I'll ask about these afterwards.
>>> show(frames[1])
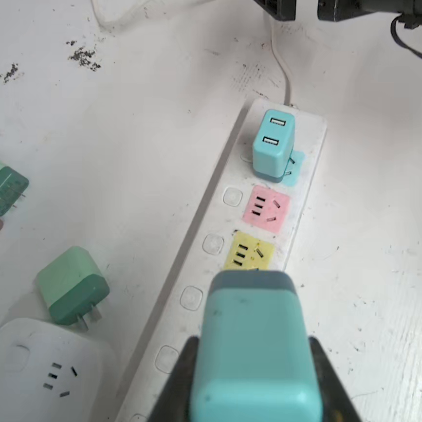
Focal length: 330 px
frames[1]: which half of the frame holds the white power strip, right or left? right
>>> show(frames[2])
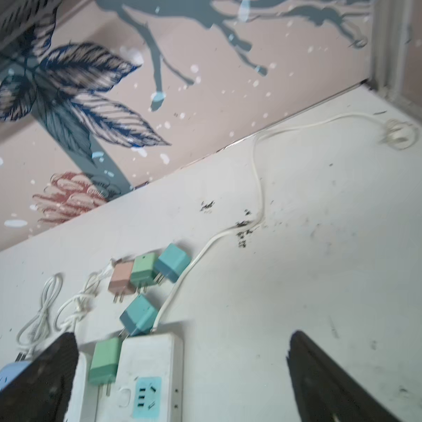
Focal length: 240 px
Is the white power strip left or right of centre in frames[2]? left
